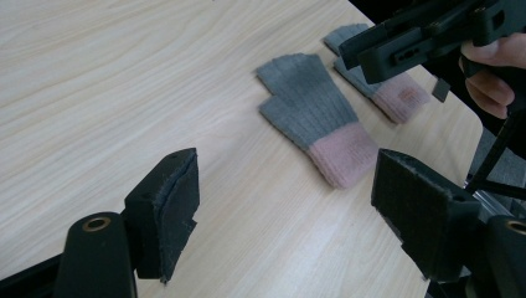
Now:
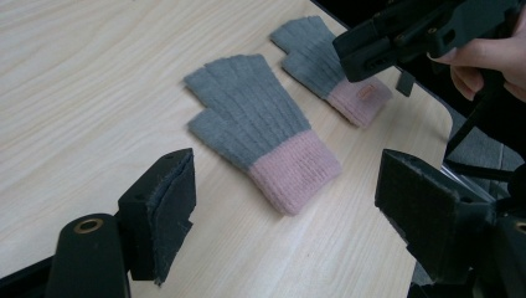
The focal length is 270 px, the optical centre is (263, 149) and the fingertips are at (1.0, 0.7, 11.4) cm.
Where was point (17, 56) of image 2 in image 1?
[130, 42]
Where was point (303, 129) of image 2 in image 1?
[352, 121]
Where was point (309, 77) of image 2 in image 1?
[357, 77]
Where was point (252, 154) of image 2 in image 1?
[312, 136]
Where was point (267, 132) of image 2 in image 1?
[323, 119]
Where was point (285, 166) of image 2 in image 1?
[338, 148]
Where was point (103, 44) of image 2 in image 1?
[192, 36]
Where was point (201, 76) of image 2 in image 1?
[270, 68]
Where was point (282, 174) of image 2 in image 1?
[336, 155]
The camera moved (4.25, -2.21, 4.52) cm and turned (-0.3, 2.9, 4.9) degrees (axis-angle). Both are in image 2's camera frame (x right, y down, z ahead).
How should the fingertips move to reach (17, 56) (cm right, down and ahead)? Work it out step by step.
In image 1: (130, 42)
Lens distortion: small
With the camera's turn undone = (130, 42) rotated by (0.3, -2.9, -4.9) degrees = (103, 50)
Parallax in x = 103 - 17 = 86 px
Pixels from centre = 103 - 263 = -160 px
Depth = (focal length * move right - pixels from centre * move ahead) / parallax = (270 * 4.25 - (-160) * 4.52) / 86 = (1147.5 - (-723.2)) / 86 = 1870.7 / 86 = 21.8 cm
Right of the camera = (x - centre x) * depth / focal length = (17 - 263) * 21.8 / 270 = -19.9 cm
Down from the camera = (y - centre y) * depth / focal length = (56 - 149) * 21.8 / 270 = -7.5 cm
From the fingertips = (right, down, depth) - fingertips = (-19.9, -7.5, 21.8) - (1.0, 0.7, 11.4) = (-20.9, -8.2, 10.4) cm
Between the fingers? no
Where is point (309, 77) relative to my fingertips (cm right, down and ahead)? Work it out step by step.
In image 1: (357, 77)
Lens distortion: small
With the camera's turn undone = (357, 77) rotated by (0.3, -2.9, -4.9) degrees = (336, 70)
Parallax in x = 336 - 309 = 27 px
Pixels from centre = 336 - 263 = 73 px
Depth = (focal length * move right - pixels from centre * move ahead) / parallax = (270 * 4.25 - 73 * 4.52) / 27 = (1147.5 - 329.96) / 27 = 817.54 / 27 = 30.3 cm
Right of the camera = (x - centre x) * depth / focal length = (309 - 263) * 30.3 / 270 = 5.2 cm
Down from the camera = (y - centre y) * depth / focal length = (77 - 149) * 30.3 / 270 = -8.1 cm
From the fingertips = (right, down, depth) - fingertips = (5.2, -8.1, 30.3) - (1.0, 0.7, 11.4) = (4.2, -8.8, 18.9) cm
Between the fingers? no
